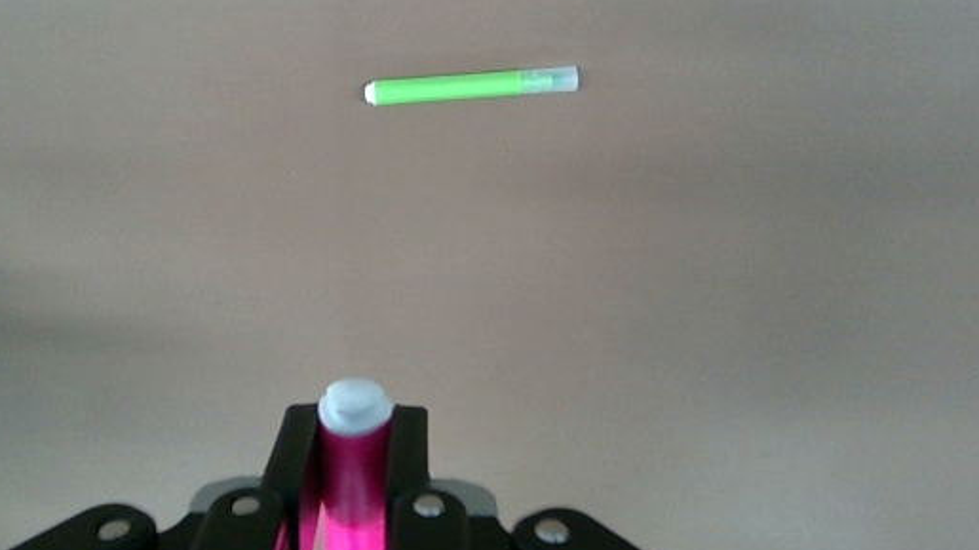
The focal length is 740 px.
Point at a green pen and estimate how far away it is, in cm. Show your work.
Pixel: (386, 92)
Opposite edges: (365, 93), (579, 78)
Apparent size = sqrt((579 - 365)^2 + (93 - 78)^2) = 215 px
Real size ≈ 13.6 cm
Distance = focal length * real size / apparent size = 740 * 13.6 / 215 = 46.8 cm
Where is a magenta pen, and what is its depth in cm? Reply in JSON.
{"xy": [356, 410], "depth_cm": 14.3}
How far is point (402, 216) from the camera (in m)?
0.506
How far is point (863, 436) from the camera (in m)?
0.561
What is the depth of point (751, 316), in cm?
52.4
